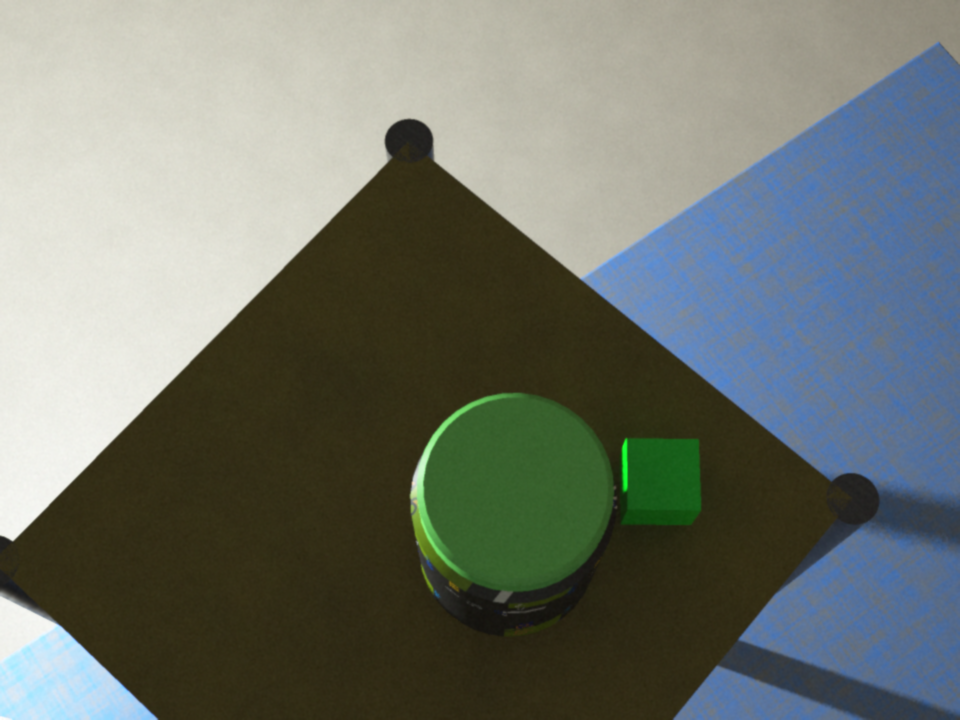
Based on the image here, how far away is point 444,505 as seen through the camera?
444 millimetres

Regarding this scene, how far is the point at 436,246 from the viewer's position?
1.920 ft

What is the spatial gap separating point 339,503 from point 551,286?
120 millimetres

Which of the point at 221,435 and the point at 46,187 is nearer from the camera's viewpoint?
the point at 221,435

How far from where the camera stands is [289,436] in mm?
560

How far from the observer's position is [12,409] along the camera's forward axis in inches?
65.57

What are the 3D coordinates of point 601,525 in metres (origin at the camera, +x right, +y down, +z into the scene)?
(0.037, 0.050, 0.443)

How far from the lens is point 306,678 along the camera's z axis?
1.746ft

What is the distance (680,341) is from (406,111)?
846 millimetres

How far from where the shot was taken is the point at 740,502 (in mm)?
553

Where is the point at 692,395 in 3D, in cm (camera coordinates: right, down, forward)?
(8.3, 1.4, 56.6)

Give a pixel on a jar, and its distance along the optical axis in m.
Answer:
(512, 512), 0.443 m

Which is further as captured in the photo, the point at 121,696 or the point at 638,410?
the point at 121,696

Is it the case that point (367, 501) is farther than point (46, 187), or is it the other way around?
point (46, 187)

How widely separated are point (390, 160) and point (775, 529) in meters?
0.21

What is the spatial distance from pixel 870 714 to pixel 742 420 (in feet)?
1.51

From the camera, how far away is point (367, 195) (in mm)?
592

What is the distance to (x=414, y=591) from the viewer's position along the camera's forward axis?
1.779 ft
